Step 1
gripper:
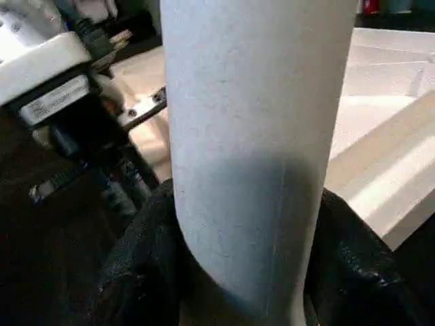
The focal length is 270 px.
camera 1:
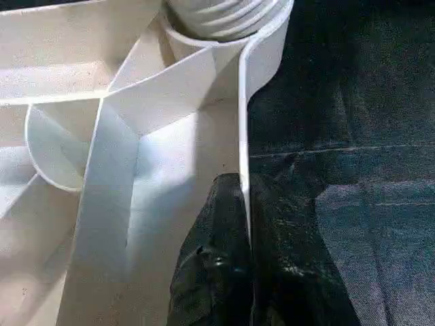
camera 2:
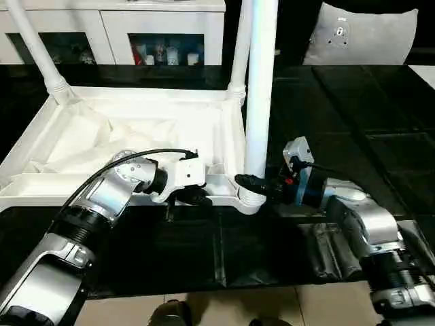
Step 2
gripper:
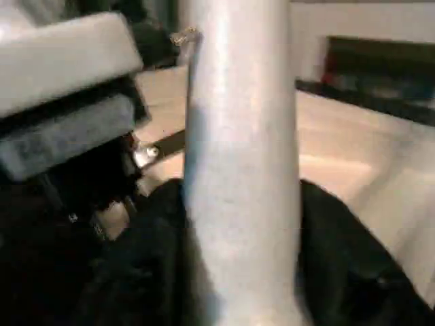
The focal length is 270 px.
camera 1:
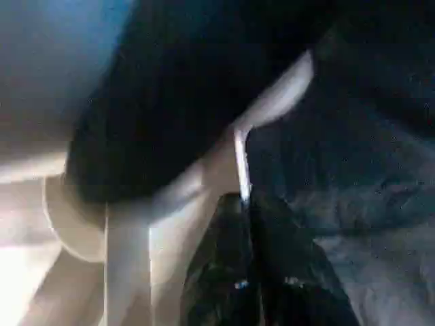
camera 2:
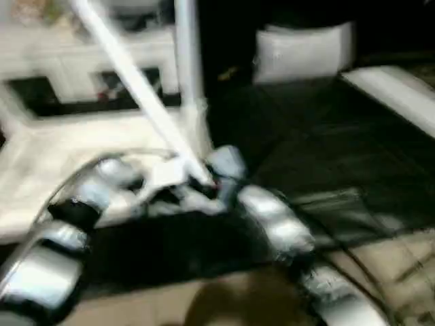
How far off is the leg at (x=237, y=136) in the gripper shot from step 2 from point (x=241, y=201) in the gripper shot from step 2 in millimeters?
20 millimetres.

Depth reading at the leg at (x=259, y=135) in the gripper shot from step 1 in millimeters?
57 millimetres.

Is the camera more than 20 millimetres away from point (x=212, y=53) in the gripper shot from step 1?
Yes.

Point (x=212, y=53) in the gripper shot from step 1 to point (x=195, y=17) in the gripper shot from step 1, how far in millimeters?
8 millimetres.

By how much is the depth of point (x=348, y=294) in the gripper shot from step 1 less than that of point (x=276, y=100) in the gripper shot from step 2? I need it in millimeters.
25 millimetres.

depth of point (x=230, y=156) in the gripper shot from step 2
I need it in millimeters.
84 millimetres.

